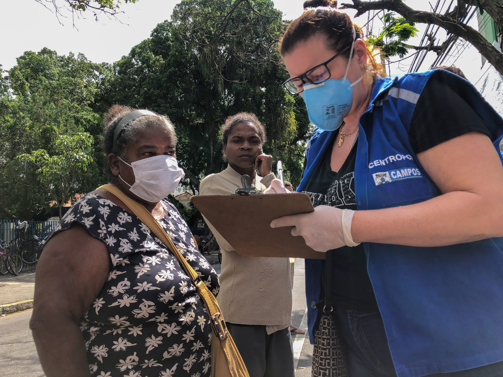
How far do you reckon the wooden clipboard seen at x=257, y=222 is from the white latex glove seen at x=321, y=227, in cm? 11.3 cm.
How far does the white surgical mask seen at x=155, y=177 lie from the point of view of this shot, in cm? 108.9 cm.
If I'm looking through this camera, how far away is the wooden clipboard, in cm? 81.3 cm.
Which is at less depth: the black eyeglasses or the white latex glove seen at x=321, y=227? The white latex glove.
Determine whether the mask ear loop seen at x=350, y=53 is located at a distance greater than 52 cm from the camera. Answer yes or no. Yes.
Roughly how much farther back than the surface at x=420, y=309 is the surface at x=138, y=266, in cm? 21.9 cm.
